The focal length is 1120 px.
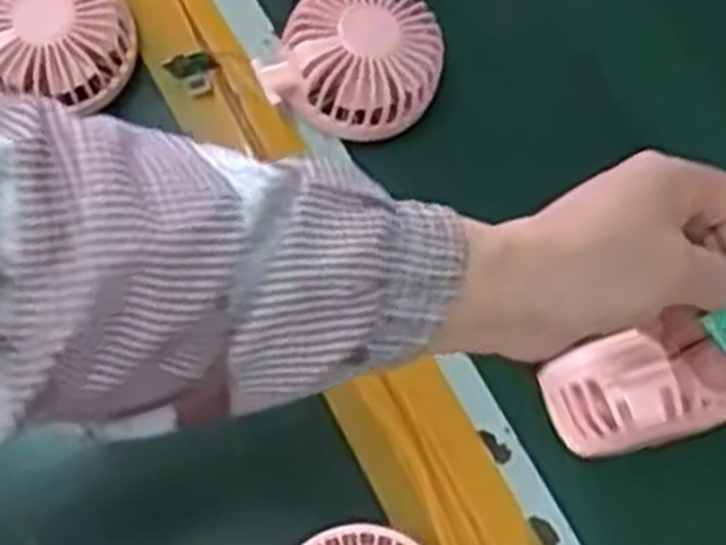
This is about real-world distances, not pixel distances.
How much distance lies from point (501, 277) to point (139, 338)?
0.124 metres

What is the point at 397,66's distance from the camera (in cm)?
60.8

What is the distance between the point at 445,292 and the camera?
1.236 feet

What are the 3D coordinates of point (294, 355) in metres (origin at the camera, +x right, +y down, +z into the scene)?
(-0.022, 0.026, 0.349)

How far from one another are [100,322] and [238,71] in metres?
0.341

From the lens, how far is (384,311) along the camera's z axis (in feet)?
1.199

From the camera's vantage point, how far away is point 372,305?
1.173ft

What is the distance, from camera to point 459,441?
57.0 centimetres

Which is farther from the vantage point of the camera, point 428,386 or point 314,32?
point 314,32

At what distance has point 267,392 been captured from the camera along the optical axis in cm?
34.8

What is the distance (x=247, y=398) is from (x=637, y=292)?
146mm

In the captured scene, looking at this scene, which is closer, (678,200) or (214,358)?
(214,358)

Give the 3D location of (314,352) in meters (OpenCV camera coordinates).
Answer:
(-0.015, 0.025, 0.351)

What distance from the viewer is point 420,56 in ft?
2.021

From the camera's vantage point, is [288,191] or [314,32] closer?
[288,191]

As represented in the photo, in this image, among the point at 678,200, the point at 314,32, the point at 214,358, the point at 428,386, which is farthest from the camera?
the point at 314,32

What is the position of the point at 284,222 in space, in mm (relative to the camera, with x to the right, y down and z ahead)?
(-25, -16, 350)

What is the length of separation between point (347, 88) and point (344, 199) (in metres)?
0.260

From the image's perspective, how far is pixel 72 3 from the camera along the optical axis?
616 mm

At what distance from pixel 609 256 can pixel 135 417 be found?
170 millimetres

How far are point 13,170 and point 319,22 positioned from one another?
13.77 inches

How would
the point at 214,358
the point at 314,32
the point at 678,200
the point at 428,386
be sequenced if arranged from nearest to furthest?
the point at 214,358 → the point at 678,200 → the point at 428,386 → the point at 314,32

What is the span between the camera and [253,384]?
0.346 metres
